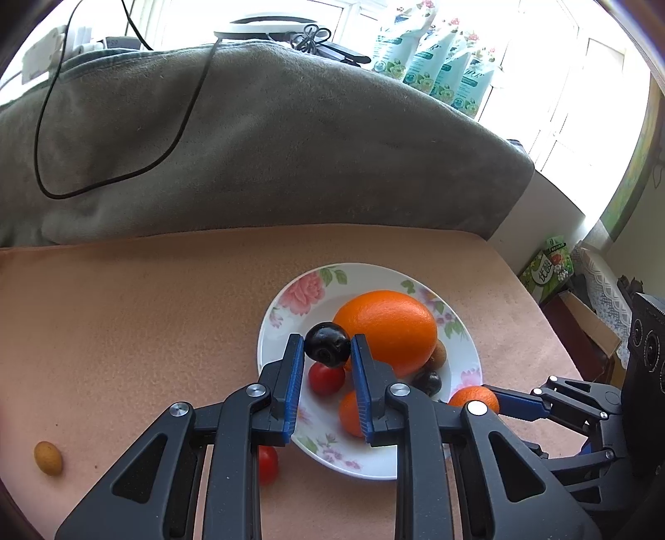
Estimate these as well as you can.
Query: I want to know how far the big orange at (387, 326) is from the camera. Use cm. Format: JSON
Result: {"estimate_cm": 15.0}
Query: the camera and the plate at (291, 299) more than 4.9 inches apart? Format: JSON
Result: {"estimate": true}
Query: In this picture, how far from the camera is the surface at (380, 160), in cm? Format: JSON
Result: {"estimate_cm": 23.7}
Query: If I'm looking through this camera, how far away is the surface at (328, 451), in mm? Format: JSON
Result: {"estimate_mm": 120}
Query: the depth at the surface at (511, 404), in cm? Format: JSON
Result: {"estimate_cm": 11.9}
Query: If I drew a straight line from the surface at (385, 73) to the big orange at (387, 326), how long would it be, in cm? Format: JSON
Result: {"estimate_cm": 40.7}
